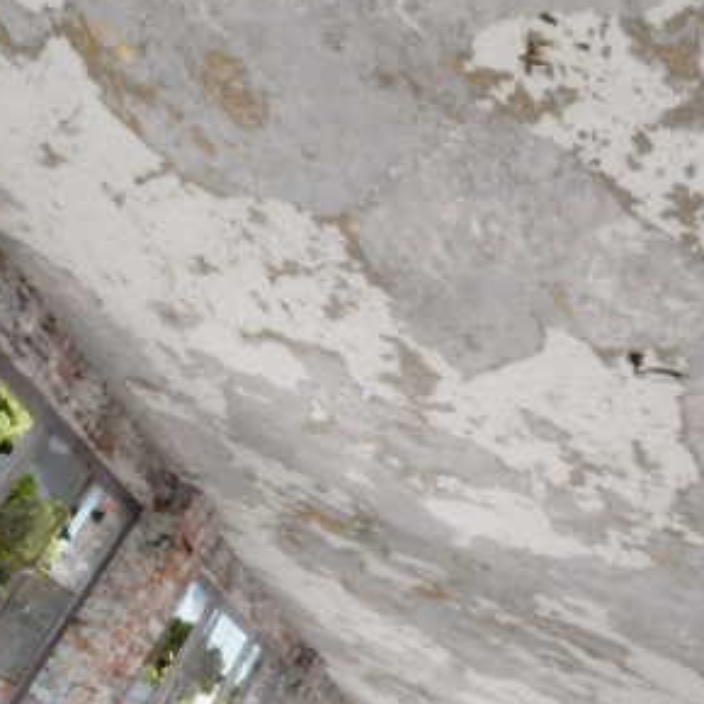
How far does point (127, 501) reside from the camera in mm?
5373

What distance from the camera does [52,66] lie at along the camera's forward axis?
8.32 ft

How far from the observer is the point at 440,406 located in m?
3.05

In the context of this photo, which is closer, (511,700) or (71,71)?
(71,71)

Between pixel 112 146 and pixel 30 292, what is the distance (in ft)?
5.23

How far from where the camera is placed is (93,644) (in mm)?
5014

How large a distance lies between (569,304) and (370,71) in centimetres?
83

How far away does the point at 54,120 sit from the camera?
9.04 ft

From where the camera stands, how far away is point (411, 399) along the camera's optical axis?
3.11 metres

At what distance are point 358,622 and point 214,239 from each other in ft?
16.2

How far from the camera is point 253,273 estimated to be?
2922 mm

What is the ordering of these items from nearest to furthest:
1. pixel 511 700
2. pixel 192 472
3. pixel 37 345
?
pixel 37 345 < pixel 192 472 < pixel 511 700

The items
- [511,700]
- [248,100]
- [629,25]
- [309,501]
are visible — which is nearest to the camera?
[629,25]

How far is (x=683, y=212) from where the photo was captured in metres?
1.84

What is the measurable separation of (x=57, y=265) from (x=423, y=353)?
1.86 metres

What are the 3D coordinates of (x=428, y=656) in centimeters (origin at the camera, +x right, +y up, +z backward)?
(69, -277, -665)

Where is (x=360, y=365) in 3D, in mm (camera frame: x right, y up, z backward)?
(34, -75, -3087)

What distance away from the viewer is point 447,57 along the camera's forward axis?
72.3 inches

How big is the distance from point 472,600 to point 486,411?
2.35 m

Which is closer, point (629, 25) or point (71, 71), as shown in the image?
point (629, 25)

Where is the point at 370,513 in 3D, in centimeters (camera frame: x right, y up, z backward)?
(11, -95, -438)

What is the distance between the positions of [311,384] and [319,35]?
1.71 meters

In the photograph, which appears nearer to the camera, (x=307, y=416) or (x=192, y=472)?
(x=307, y=416)
